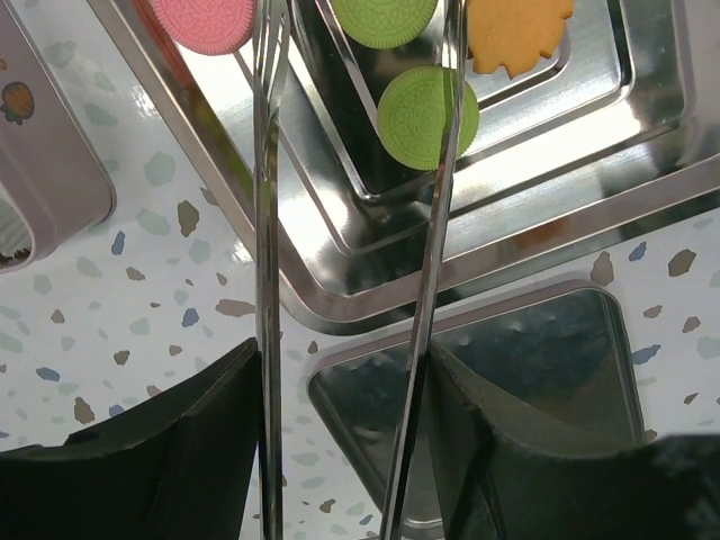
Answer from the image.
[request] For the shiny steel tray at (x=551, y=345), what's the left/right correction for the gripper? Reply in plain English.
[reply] The side-to-side move that centers the gripper on the shiny steel tray at (x=551, y=345) is 11.6 centimeters right.
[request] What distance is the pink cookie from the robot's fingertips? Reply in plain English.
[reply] Distance from the fingertips to the pink cookie: 14.5 centimeters.
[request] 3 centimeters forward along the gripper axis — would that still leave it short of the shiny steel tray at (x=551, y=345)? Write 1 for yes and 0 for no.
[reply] 1
